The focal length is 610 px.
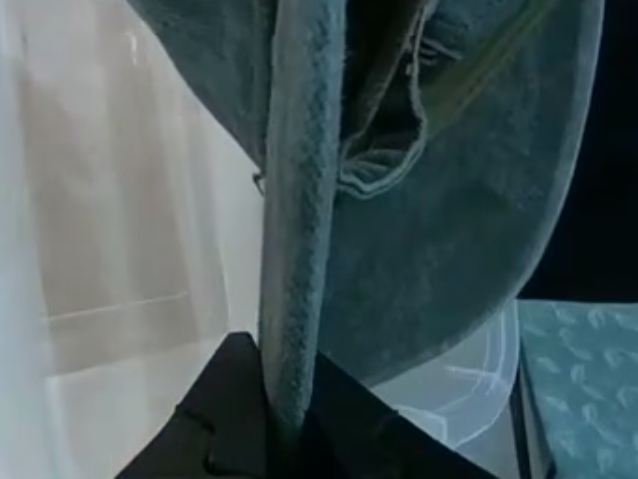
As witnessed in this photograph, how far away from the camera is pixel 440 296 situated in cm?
16.5

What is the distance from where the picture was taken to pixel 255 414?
73 mm

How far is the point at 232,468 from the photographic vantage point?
0.198 ft

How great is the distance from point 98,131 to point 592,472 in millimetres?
2027

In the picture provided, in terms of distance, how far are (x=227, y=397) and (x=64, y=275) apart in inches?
8.74

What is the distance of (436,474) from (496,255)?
11.3 centimetres

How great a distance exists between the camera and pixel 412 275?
0.529ft

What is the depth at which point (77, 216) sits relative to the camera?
27.9 cm

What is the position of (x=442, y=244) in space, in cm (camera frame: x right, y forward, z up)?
(3.1, 16.4, -0.1)

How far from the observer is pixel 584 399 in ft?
6.357

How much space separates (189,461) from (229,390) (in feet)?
0.062

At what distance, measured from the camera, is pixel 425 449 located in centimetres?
6.8

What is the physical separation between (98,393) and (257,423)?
234mm

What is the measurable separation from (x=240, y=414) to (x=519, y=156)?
0.395 feet

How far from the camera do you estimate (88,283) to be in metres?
0.279

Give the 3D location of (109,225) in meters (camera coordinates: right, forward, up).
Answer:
(-0.105, 0.291, 0.007)

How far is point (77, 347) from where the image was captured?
273 millimetres

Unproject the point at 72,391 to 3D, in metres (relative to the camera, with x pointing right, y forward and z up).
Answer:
(-0.116, 0.268, -0.072)
